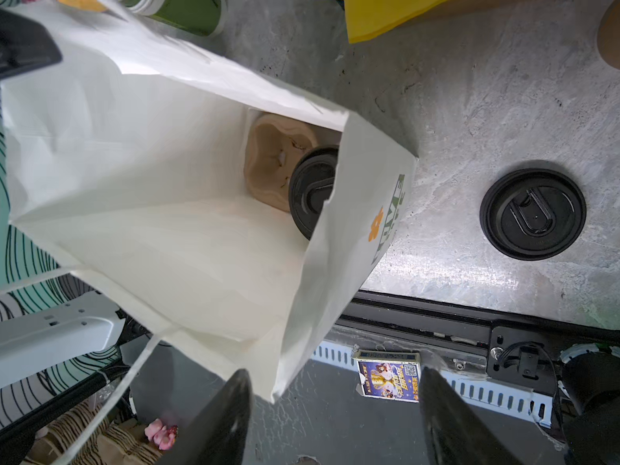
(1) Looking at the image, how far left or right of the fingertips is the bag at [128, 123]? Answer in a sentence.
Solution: The left-right offset of the bag at [128, 123] with respect to the end effector is 0.161 m left.
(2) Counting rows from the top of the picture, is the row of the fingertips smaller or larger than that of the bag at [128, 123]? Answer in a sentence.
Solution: The row number is larger for the fingertips.
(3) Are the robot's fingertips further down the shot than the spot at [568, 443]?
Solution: No.
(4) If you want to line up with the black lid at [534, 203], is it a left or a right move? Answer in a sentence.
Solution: From the hand's current position, the black lid at [534, 203] is to the right.
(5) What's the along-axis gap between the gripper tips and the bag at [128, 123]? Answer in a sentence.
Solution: Moving straight along its axis, the tool tip reaches the level of the bag at [128, 123] after 0.164 m.
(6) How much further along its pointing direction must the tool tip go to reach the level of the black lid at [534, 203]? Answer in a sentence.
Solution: The gripper's remaining advance to be level with the black lid at [534, 203] is 0.182 m.
